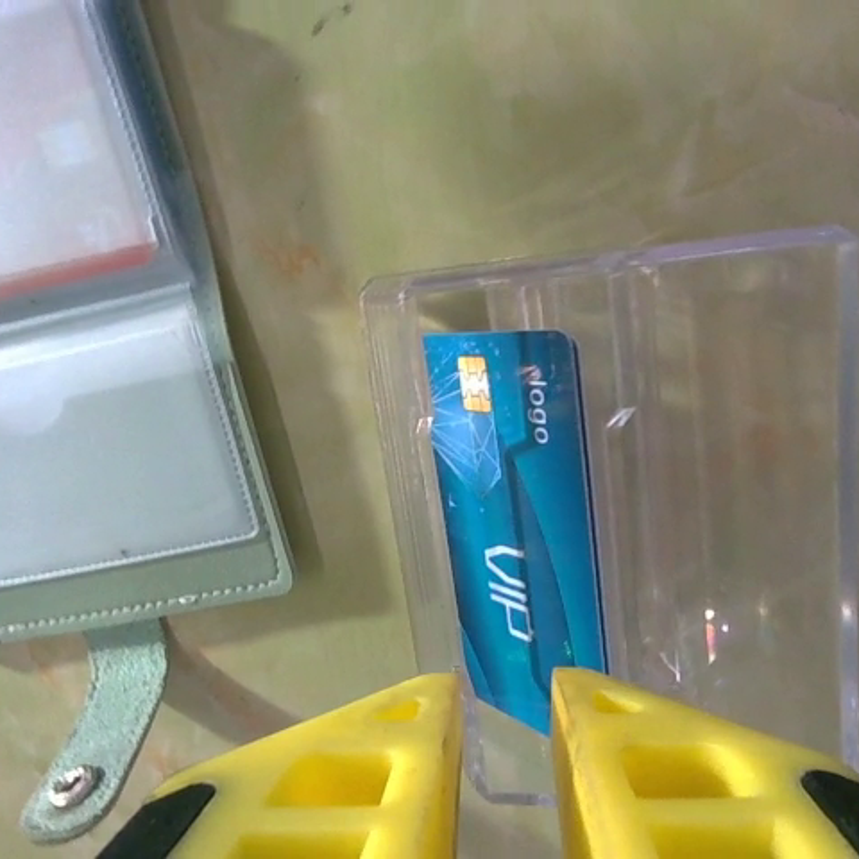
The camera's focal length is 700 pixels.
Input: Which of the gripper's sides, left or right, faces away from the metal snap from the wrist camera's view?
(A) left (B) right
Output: B
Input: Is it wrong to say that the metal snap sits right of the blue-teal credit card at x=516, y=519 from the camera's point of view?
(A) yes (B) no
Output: A
